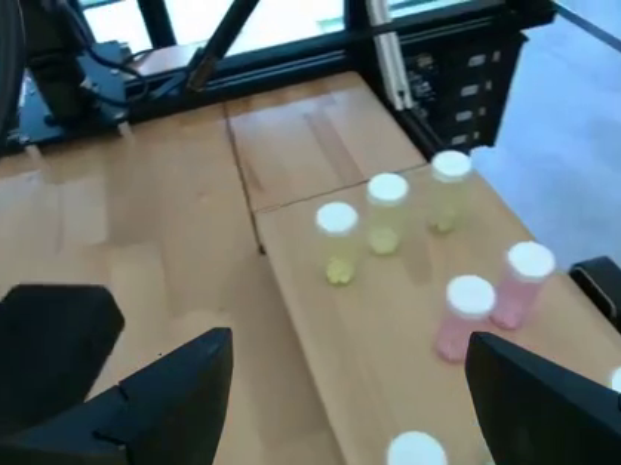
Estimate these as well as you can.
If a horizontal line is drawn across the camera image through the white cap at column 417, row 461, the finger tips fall above it.
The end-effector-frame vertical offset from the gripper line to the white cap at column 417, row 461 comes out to 9.6 cm down.
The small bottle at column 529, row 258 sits 27.7 cm from the camera.
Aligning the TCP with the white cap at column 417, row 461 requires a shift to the right.
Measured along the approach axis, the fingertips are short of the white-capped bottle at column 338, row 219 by 20.6 cm.
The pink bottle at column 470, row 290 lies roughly 17.6 cm from the fingertips.
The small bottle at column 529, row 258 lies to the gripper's right.
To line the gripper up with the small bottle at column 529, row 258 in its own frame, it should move 11.8 cm right and 3.2 cm down.
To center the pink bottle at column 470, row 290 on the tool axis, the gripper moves 8.0 cm right and 4.5 cm down.
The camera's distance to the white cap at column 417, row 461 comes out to 21.2 cm.
